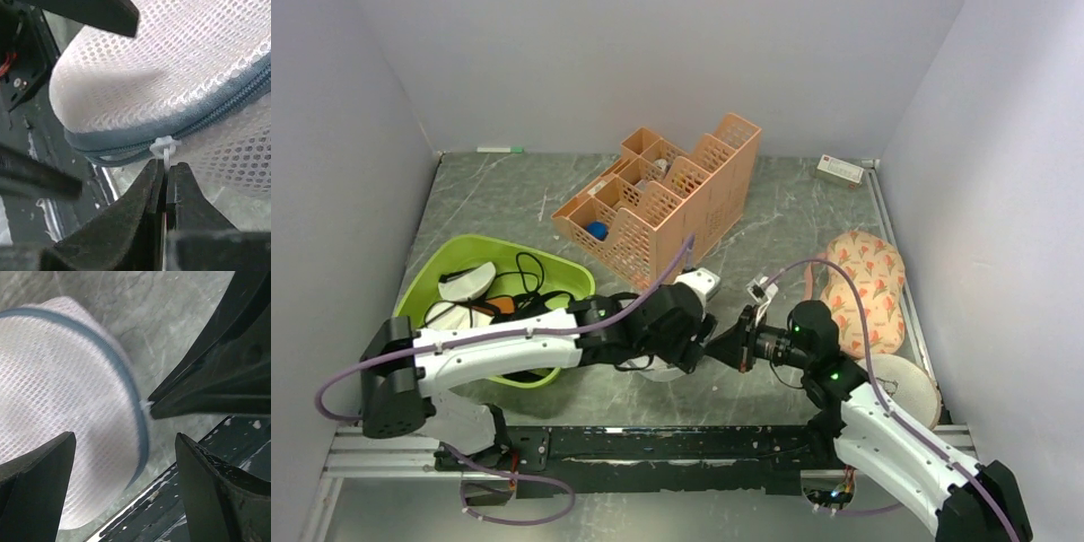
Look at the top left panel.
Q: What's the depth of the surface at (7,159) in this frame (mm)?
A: Its depth is about 118 millimetres.
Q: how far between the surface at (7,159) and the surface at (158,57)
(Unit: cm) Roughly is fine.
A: Close to 8 centimetres.
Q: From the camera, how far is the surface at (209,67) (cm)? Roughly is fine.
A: I'd estimate 14 centimetres.
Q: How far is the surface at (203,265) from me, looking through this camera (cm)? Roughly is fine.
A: It's roughly 3 centimetres from the lens.
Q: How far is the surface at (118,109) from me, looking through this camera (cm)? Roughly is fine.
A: 16 centimetres, roughly.
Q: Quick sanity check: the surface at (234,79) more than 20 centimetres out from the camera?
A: No
